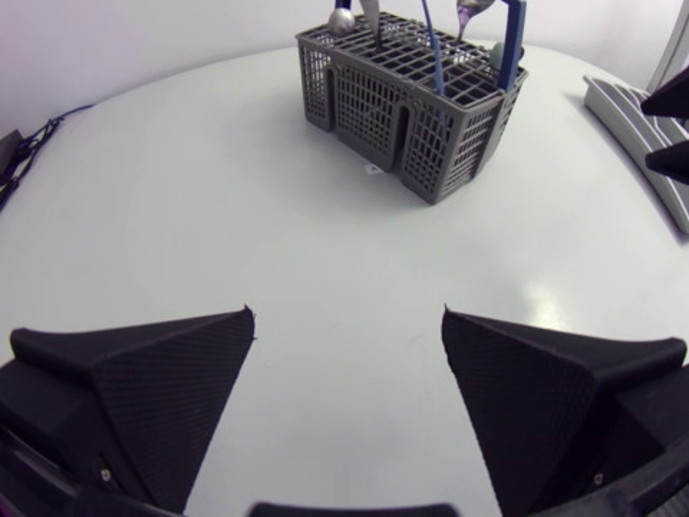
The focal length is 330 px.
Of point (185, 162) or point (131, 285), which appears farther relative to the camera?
point (185, 162)

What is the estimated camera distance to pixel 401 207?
12.53 inches

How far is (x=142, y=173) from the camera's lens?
352 millimetres

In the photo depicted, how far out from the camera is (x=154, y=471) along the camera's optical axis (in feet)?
0.160

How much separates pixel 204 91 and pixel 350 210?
0.351 metres

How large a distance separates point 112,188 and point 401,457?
0.437 metres

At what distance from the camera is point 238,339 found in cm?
9.3

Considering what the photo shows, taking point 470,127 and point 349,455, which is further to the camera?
point 470,127

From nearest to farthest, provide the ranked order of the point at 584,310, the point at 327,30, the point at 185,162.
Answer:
the point at 584,310
the point at 327,30
the point at 185,162

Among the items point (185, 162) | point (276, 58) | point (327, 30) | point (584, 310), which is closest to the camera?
point (584, 310)

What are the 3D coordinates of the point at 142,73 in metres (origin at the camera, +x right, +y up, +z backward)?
(-0.402, 0.352, -0.473)

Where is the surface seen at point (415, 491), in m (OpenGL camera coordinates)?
(0.050, -0.171, -0.189)

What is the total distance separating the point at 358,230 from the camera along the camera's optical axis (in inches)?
11.98

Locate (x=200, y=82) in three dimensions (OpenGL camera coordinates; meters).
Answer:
(-0.253, 0.299, -0.463)

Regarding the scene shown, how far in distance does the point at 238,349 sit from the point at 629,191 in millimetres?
531

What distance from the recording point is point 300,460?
0.667 ft

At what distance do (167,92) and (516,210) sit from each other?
57.1 cm

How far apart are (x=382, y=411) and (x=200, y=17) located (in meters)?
0.646

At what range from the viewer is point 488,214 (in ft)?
1.031

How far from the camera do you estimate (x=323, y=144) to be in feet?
1.206

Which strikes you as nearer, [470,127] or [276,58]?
[470,127]

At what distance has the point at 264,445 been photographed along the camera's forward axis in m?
0.208

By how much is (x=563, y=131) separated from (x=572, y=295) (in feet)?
0.980
